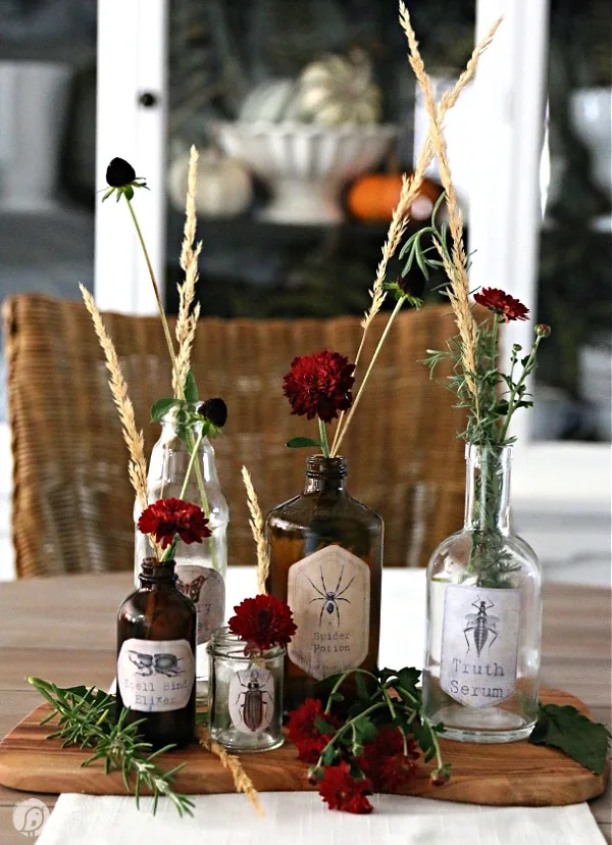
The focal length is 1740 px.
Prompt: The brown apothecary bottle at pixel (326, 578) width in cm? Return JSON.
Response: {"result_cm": 8}

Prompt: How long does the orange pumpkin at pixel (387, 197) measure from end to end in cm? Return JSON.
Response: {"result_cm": 16}

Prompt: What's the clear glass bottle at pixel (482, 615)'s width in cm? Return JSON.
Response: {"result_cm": 8}

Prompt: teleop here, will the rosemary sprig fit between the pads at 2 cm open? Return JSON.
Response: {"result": false}

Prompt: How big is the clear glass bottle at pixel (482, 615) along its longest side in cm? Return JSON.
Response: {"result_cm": 22}

